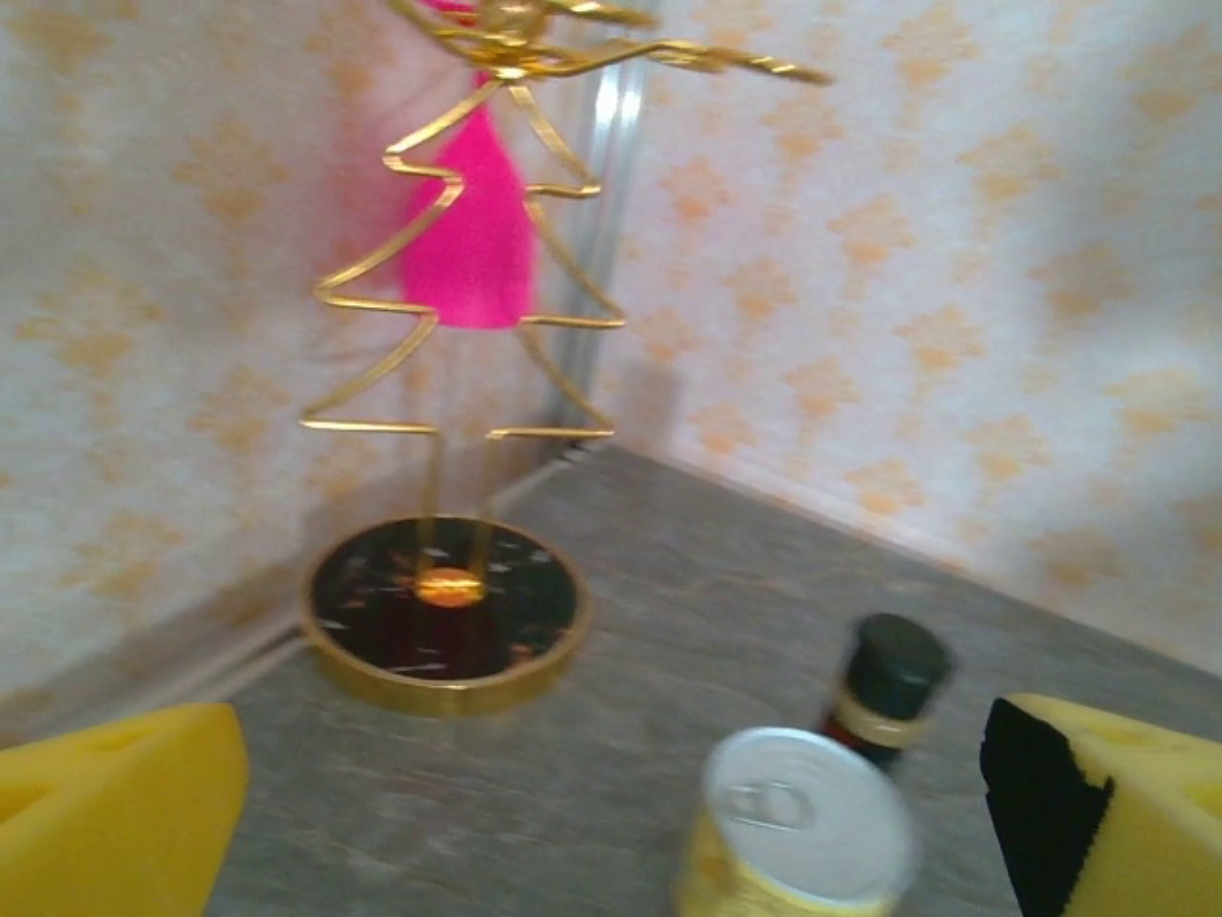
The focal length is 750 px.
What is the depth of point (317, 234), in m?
0.410
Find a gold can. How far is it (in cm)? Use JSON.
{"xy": [804, 830], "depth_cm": 26.4}
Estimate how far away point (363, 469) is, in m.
0.510
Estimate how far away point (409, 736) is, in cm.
34.7
